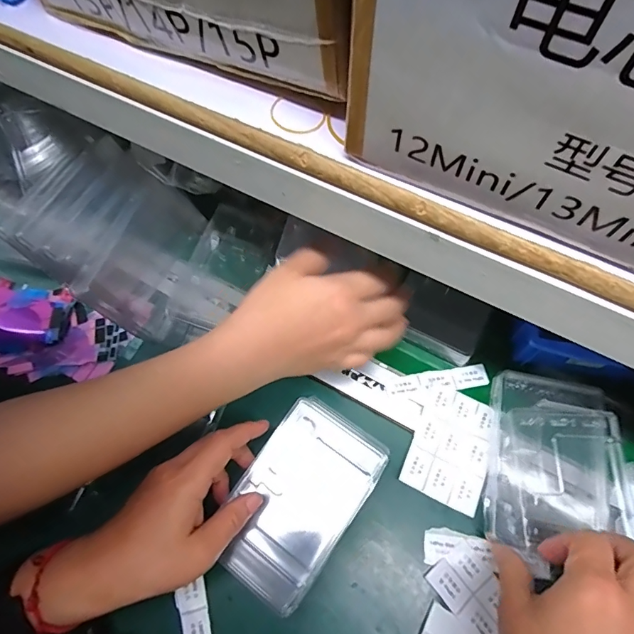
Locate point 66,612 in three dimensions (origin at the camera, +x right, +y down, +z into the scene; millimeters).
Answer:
(-155, 183, 272)

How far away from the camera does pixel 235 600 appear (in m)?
0.339

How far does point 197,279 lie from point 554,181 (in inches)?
12.87

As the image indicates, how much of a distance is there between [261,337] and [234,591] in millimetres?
210

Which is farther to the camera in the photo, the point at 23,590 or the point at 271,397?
the point at 271,397

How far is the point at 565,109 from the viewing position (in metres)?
0.142

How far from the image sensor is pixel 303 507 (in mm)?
392

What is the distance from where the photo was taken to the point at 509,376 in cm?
37.1

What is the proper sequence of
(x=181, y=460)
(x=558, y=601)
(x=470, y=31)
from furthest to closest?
(x=181, y=460) > (x=558, y=601) > (x=470, y=31)

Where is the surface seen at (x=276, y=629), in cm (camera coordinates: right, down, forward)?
(-3.0, 23.7, 33.2)

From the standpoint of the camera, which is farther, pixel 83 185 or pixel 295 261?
pixel 83 185

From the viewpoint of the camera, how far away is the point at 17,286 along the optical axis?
46.0 cm

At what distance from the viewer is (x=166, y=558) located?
283 mm

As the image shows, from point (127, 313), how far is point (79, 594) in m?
0.241

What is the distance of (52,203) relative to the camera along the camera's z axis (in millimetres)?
409

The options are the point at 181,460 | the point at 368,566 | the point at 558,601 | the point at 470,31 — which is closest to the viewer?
the point at 470,31

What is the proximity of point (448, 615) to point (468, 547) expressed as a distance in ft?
0.163

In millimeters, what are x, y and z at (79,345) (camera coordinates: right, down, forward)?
(-232, 27, 428)

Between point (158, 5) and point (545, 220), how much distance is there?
0.213 metres

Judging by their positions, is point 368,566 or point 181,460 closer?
point 181,460

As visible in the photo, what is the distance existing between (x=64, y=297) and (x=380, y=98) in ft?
1.303

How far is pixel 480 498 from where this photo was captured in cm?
35.8

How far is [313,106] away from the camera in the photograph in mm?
234
